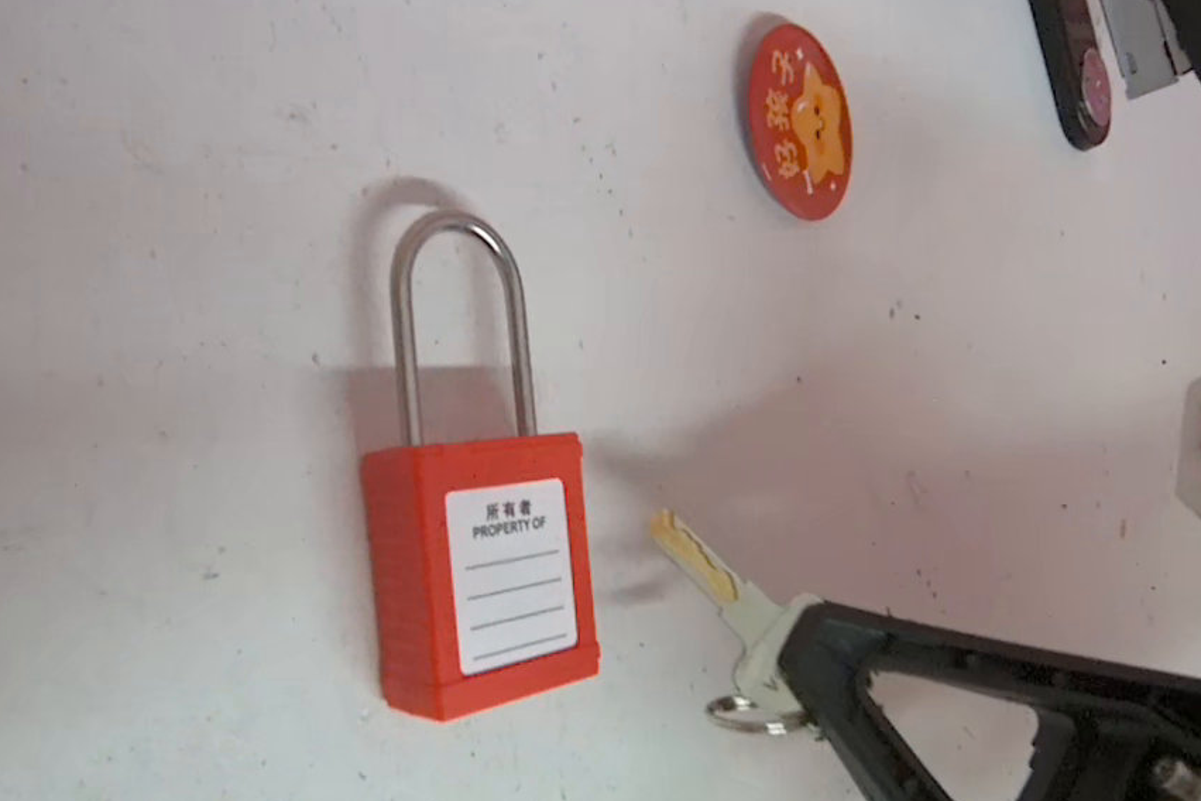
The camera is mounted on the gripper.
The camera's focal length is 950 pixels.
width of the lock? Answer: 4.1 centimetres
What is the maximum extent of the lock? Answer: 9.1 centimetres
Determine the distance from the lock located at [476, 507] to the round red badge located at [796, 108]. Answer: 15.5 centimetres
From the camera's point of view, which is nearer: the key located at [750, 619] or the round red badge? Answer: The key
